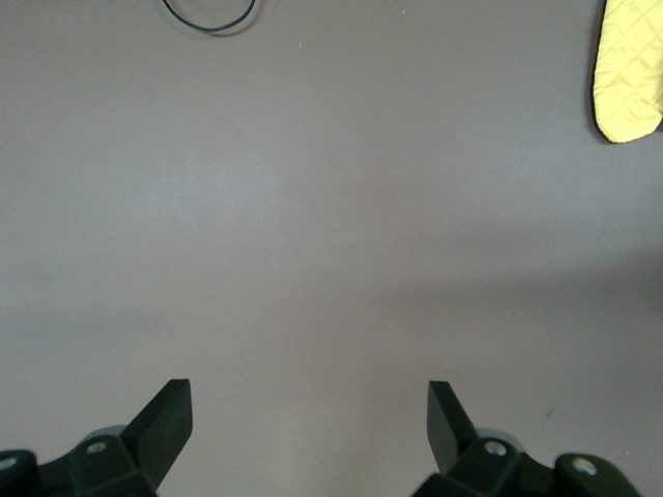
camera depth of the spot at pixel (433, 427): 14 centimeters.
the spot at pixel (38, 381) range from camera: 66 centimeters.
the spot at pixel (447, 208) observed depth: 60 centimeters.
